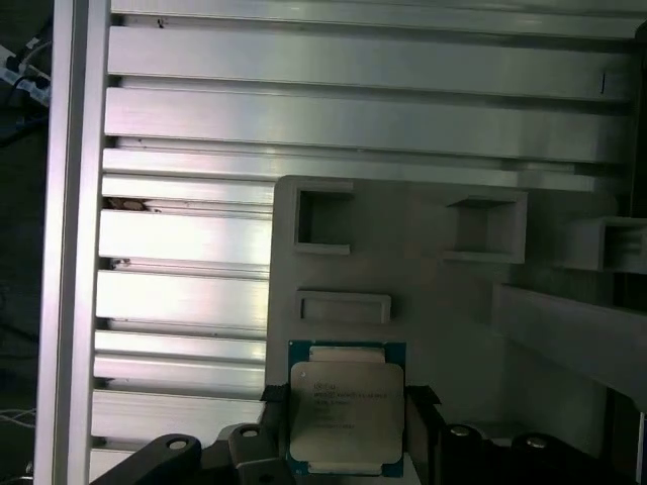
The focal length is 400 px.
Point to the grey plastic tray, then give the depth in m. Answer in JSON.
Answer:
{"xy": [445, 304], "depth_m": 0.251}

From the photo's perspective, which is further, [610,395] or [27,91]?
[27,91]

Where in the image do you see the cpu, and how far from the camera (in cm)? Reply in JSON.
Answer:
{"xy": [346, 409], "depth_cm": 14.5}

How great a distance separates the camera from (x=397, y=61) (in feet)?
0.835

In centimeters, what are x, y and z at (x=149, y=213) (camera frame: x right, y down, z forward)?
(-11.3, -2.2, 25.9)

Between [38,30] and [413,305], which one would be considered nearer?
[413,305]

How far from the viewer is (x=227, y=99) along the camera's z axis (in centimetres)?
25.6

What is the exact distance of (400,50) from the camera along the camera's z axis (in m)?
0.254

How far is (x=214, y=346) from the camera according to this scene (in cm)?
26.0

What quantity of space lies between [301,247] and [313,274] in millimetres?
42

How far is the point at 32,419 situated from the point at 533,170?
1.371 meters

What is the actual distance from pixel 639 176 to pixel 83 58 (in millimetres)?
358

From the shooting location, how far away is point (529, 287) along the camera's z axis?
25.0 cm

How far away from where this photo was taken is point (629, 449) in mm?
242

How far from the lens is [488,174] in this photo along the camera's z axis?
0.835 feet

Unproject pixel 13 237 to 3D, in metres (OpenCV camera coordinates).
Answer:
(-0.843, -0.026, 1.076)

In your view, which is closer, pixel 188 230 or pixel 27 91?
pixel 188 230

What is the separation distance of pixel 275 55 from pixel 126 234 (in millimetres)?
151

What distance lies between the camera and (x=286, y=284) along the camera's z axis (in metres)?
0.252
